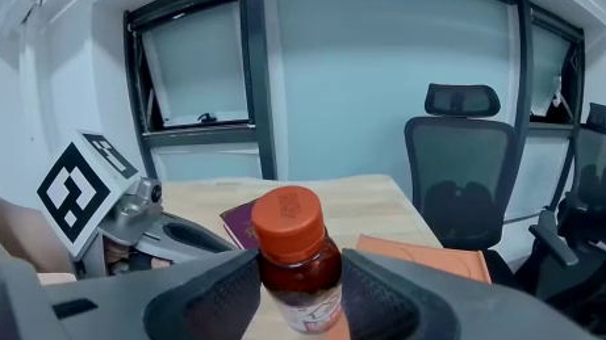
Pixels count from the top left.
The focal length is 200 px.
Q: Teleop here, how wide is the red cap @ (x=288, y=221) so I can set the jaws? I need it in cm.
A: 3.3 cm
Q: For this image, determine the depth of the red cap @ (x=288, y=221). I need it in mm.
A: 89 mm
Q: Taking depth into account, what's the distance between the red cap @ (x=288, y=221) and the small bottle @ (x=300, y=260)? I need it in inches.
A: 1.0 in
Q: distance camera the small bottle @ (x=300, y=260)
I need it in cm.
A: 9.4 cm
